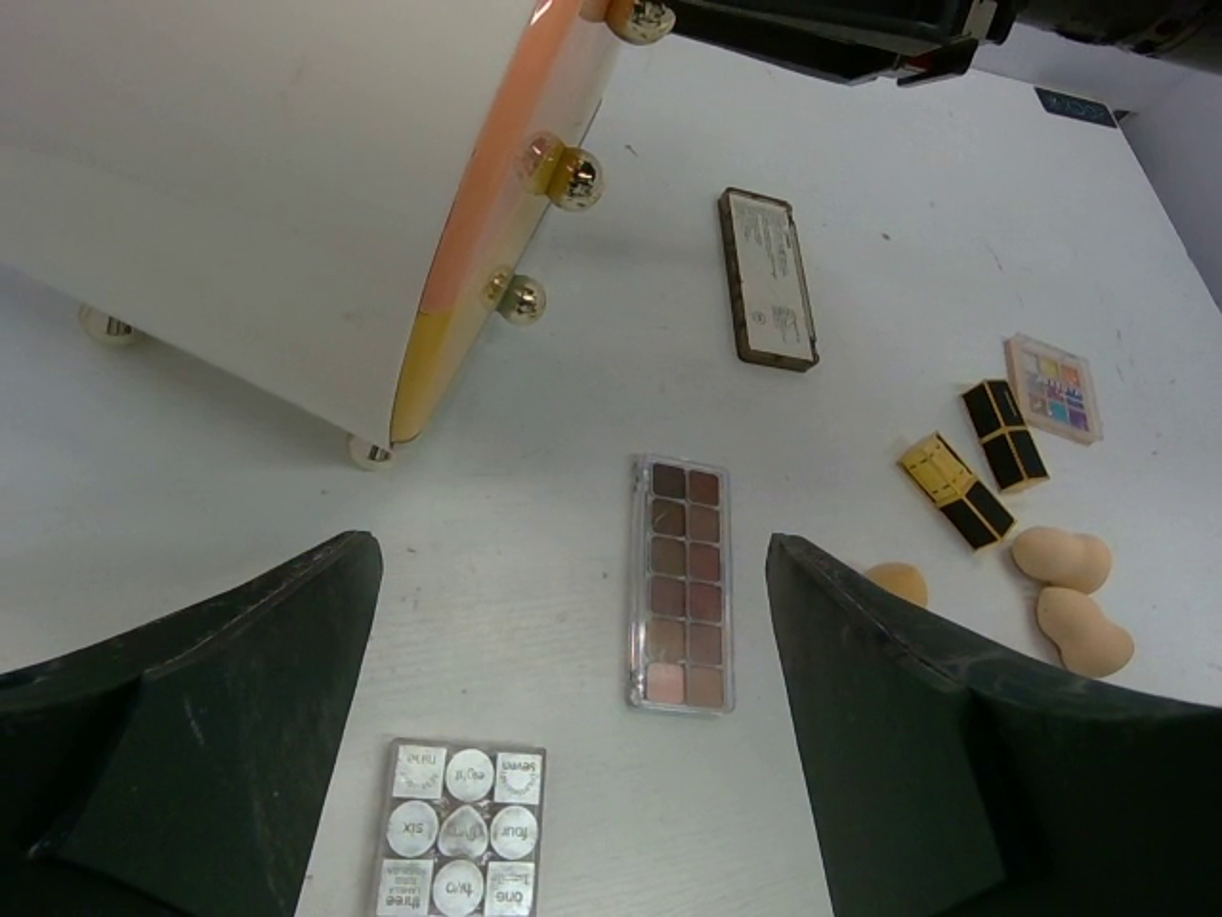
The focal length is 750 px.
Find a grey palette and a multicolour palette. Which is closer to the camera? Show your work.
Grey palette: pixel (455, 828), depth ~ 29.9 cm
Multicolour palette: pixel (1054, 388), depth ~ 54.9 cm
Comparison: 29.9 < 54.9
Closer to the camera: grey palette
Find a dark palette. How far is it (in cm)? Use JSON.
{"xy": [768, 277], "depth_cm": 47.8}
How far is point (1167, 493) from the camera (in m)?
0.555
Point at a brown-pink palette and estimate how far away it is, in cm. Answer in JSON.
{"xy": [682, 583], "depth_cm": 38.2}
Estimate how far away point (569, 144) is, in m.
0.292
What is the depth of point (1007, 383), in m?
0.504
